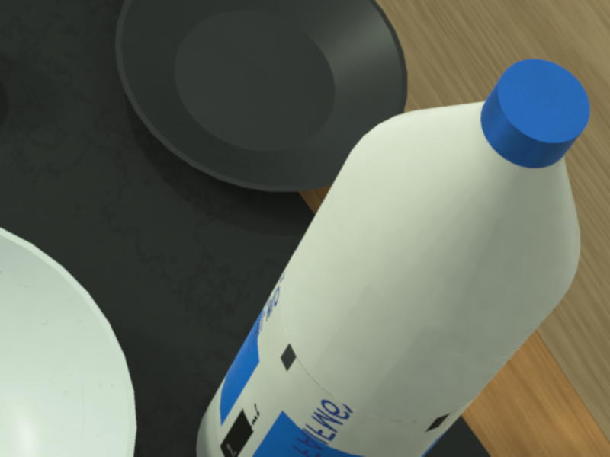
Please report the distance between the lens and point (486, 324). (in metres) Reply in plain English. Point (486, 324) is at a depth of 0.603m.
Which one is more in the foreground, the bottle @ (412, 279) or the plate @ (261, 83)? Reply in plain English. Looking at the bottle @ (412, 279) and the plate @ (261, 83), what sits nearer the lens is the bottle.
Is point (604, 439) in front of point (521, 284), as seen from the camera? No.
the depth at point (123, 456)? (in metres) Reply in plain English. Looking through the camera, point (123, 456) is about 0.745m away.
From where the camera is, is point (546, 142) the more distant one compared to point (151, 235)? No.
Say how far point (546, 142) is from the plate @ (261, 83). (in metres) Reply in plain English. Straight-line distance, point (546, 142) to the plate @ (261, 83): 0.372m.
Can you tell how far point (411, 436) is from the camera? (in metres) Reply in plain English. Along the camera's viewing axis, point (411, 436) is 0.687m out.
